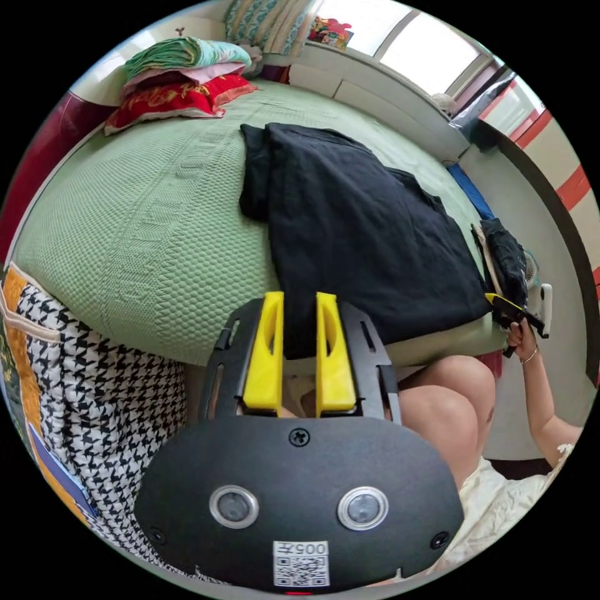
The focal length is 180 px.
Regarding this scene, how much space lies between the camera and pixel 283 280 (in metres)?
0.235

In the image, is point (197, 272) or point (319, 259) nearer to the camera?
point (197, 272)

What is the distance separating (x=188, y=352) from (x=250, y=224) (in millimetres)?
216

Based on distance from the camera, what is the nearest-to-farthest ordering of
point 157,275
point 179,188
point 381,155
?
point 157,275 < point 179,188 < point 381,155

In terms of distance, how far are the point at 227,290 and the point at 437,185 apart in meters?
1.155

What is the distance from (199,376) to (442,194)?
1.451m

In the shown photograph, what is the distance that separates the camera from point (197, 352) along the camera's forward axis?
0.709ft

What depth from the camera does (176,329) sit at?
7.65 inches

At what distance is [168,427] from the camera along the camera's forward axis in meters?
0.358

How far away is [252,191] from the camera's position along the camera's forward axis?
24.3 centimetres

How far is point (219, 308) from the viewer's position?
8.42 inches

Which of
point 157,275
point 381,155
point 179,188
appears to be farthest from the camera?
point 381,155

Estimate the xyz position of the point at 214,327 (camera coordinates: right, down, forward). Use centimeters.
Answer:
(-11.5, 3.0, 21.3)

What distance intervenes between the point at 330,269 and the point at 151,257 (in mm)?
261

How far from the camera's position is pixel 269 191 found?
0.808 ft

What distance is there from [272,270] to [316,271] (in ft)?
0.208

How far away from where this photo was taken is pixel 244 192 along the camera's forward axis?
0.250 meters

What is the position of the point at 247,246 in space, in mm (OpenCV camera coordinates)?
(-81, -85, 242)

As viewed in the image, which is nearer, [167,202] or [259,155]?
[167,202]

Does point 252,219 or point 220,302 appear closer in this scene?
point 220,302

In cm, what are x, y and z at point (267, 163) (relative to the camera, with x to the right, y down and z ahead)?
(-6.2, -24.9, 24.8)

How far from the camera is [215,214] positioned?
0.771 feet

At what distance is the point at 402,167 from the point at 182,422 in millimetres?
1324
